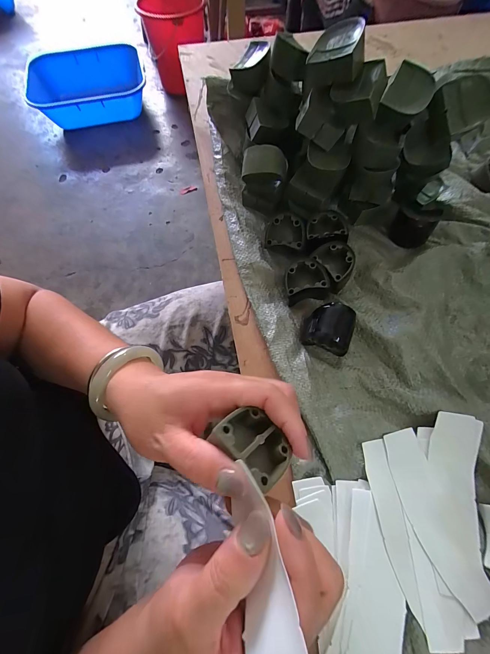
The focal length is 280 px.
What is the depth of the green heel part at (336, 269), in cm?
30.6
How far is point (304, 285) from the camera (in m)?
0.284
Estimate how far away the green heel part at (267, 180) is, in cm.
32.0
